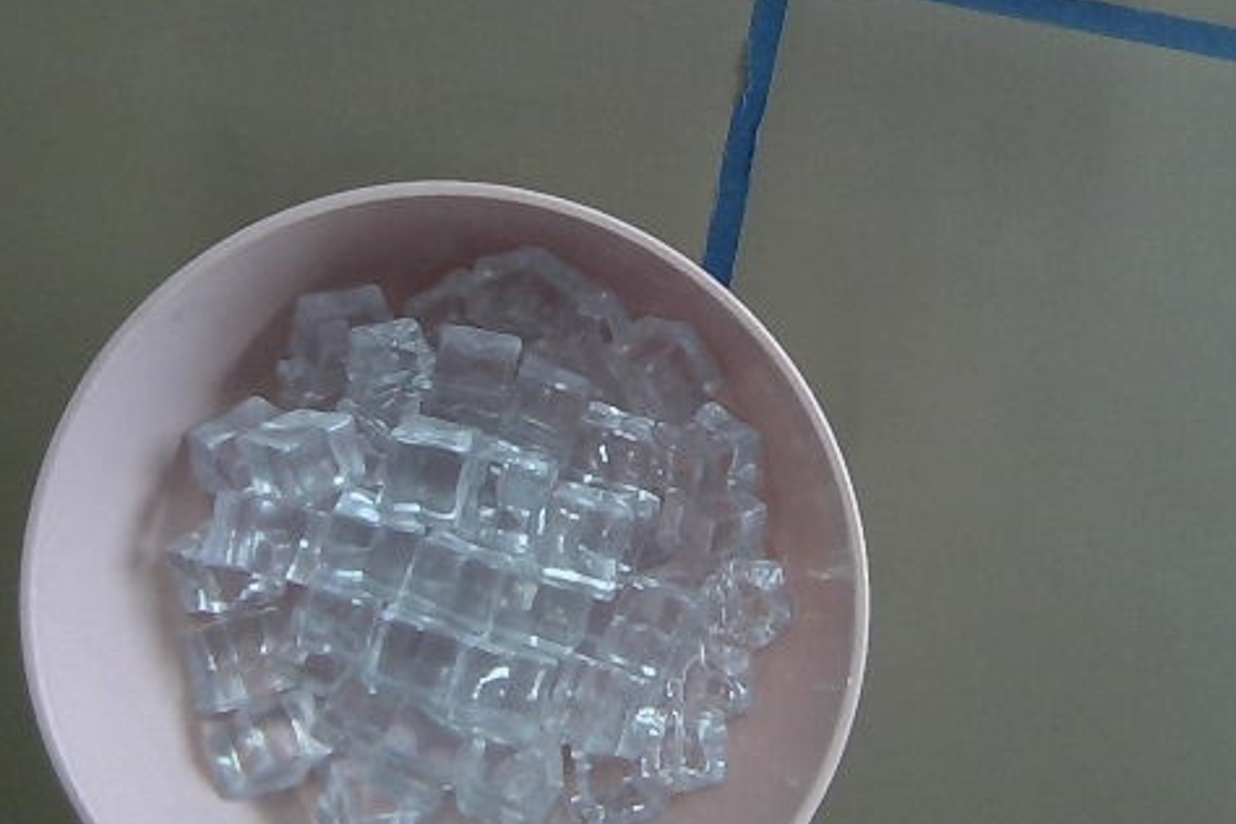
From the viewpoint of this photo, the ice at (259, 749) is 33.3cm away.
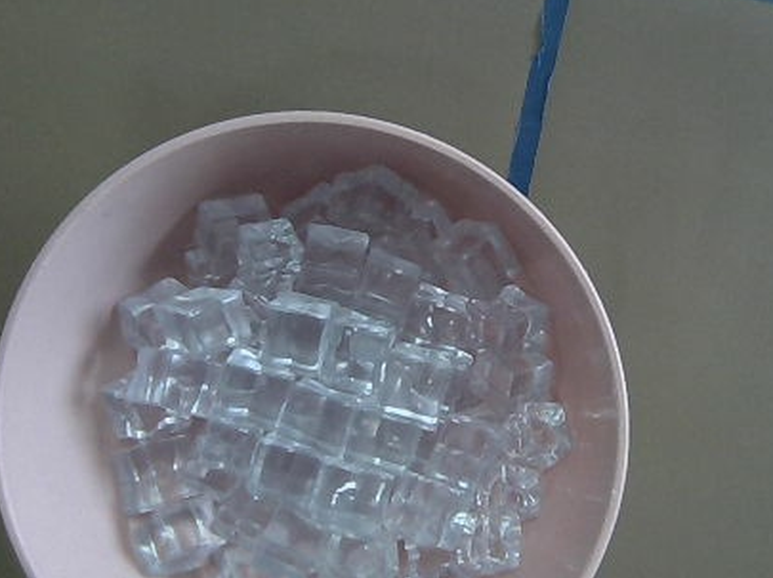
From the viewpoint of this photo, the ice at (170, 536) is 32.6cm away.
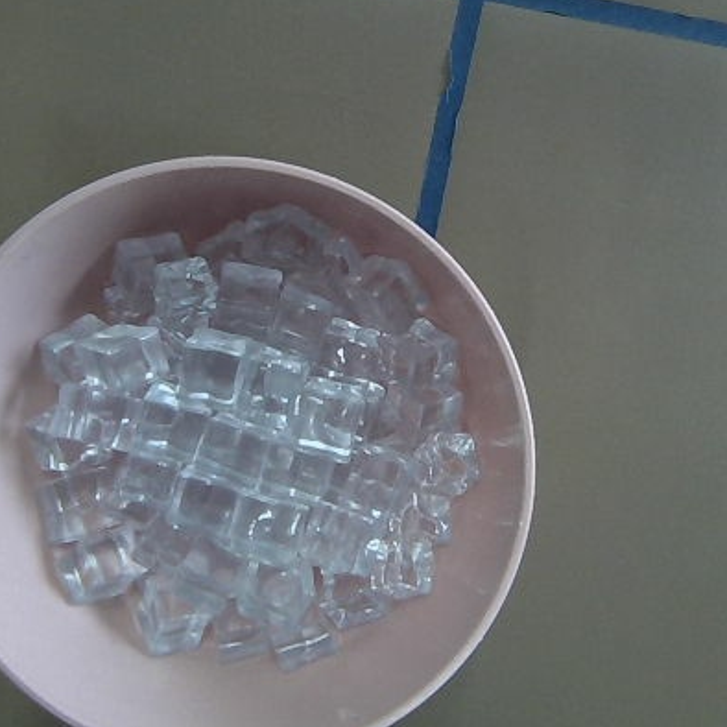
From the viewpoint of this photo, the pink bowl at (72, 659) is 30.6cm away.
